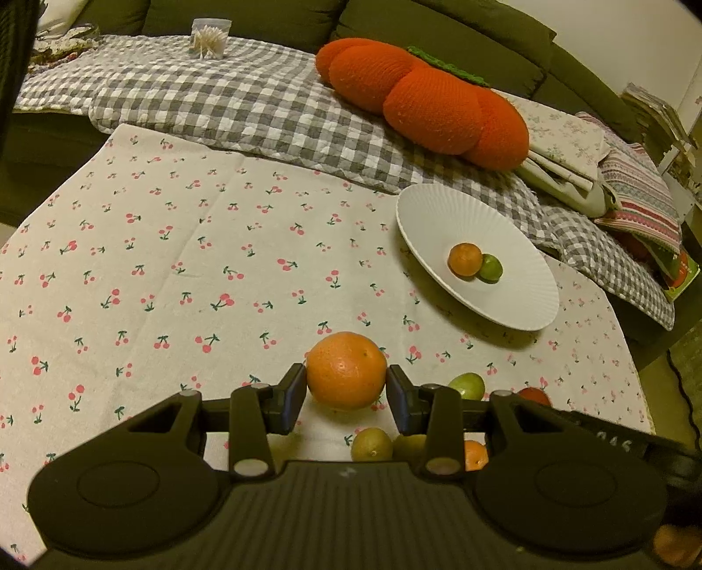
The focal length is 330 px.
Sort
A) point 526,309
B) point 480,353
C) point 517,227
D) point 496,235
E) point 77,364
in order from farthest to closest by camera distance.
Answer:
point 517,227 > point 496,235 > point 526,309 > point 480,353 > point 77,364

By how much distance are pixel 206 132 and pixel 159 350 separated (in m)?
0.279

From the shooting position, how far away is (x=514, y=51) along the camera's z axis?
2.081 ft

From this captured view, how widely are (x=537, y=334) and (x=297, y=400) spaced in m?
0.309

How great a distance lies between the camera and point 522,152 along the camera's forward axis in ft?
1.305

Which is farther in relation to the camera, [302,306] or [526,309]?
[526,309]

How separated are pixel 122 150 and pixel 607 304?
0.740 metres

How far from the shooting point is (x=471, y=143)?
370mm

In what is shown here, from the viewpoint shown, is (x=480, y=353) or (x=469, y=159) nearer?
(x=480, y=353)

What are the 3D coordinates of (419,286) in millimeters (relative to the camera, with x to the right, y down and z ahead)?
(69, -7, 304)

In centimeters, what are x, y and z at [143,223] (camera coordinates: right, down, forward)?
(-18.1, -6.4, 24.6)

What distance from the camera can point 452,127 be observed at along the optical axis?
13.76 inches

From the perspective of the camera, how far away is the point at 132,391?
0.164 m

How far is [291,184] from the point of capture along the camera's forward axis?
13.84 inches

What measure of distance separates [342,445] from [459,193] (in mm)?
338

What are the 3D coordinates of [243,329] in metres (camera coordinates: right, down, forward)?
(-0.073, 0.024, 0.221)

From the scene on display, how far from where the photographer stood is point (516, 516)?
0.042 m

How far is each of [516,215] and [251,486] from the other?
48.9 cm

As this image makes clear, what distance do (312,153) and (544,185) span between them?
489 mm

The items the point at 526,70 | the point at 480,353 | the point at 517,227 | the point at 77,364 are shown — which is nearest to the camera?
the point at 77,364

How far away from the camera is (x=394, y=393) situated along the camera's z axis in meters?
0.128

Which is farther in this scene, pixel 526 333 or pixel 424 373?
pixel 526 333

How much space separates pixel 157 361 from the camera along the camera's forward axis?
18.3 cm
